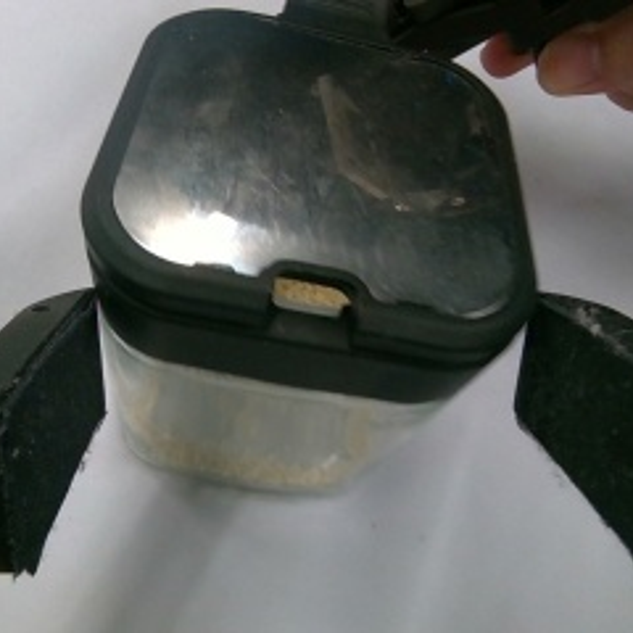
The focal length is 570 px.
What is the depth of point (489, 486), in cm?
16.4
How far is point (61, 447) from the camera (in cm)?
8.4
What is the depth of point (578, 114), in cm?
26.3
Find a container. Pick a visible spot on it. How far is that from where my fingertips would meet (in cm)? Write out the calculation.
Where the fingertips would meet: at (305, 349), depth ~ 11.2 cm
Container: at (304, 217), depth ~ 10.0 cm
Forward = object depth - fingertip depth = 10.0 - 11.2 = -1.2 cm
Right of the fingertips ~ -0.1 cm
Down from the fingertips ~ -2.4 cm
Distance = sqrt(forward**2 + right**2 + down**2) = sqrt((-1.2)**2 + (-0.1)**2 + (-2.4)**2) = 2.7 cm
